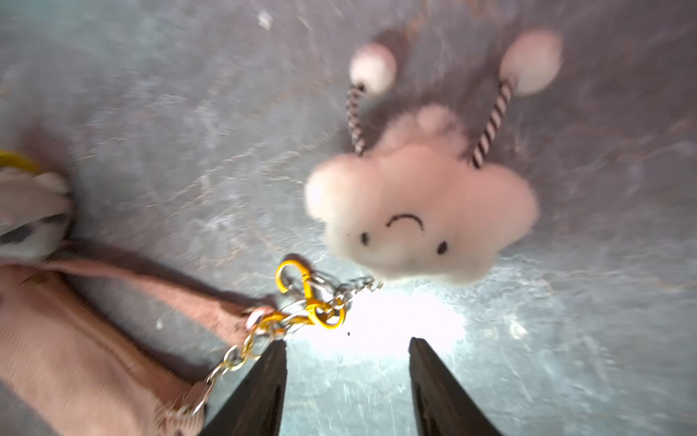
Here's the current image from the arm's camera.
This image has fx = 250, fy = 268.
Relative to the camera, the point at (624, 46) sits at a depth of 0.103 m.
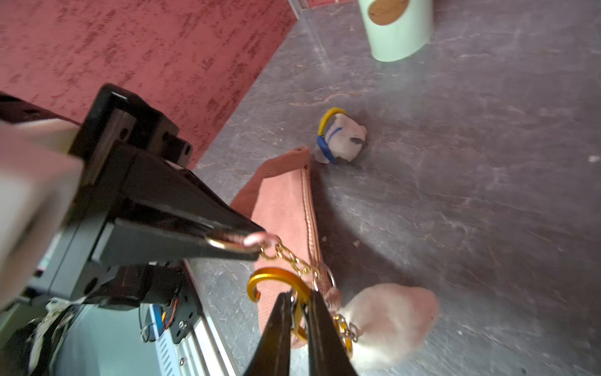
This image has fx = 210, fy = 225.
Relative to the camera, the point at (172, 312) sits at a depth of 0.396 m.
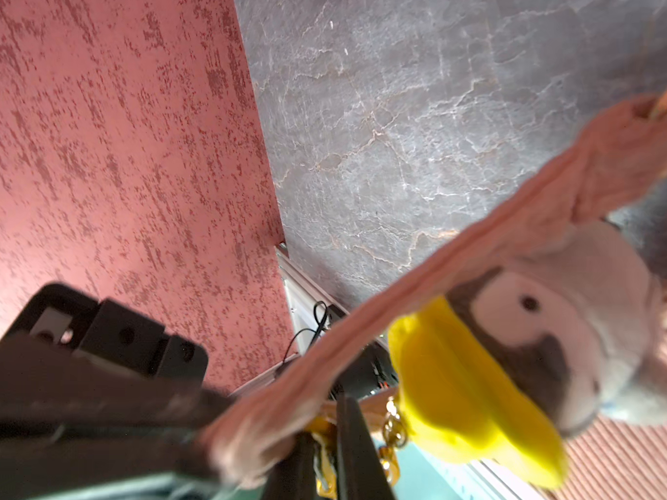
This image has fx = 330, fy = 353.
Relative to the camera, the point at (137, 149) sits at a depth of 0.488 m.
